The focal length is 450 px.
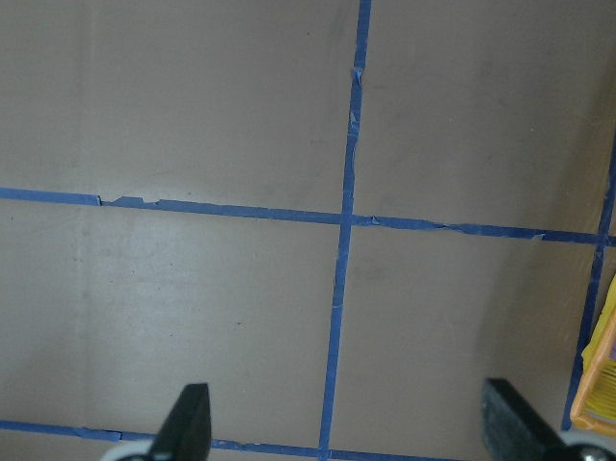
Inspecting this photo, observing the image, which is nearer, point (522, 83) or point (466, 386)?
point (522, 83)

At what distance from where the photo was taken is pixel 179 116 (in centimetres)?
40.1

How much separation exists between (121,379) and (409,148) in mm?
356

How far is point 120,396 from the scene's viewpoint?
44.6cm

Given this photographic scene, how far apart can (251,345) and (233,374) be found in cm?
3.6

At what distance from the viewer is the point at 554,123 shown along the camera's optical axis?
392 millimetres

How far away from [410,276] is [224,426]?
0.24 metres

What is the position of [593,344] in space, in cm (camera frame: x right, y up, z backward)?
(26.8, -10.7, -41.4)

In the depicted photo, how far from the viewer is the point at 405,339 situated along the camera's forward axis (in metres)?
0.43

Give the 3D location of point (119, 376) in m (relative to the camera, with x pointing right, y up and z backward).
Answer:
(-0.187, -0.145, -0.443)

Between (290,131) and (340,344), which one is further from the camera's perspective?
(340,344)

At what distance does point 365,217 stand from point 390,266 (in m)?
0.05

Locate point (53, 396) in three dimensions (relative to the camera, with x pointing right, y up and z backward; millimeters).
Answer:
(-255, -166, -448)

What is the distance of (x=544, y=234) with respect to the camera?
40.8 cm

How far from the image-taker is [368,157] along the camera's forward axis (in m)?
0.40

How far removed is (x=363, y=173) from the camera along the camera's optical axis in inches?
15.92

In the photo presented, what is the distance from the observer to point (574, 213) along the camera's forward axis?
40.4 cm

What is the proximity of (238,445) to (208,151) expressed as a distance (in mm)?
293

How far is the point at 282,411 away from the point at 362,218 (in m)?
0.21

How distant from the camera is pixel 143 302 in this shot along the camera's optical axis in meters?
0.43

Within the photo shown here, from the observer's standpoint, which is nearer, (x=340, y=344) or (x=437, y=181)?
(x=437, y=181)
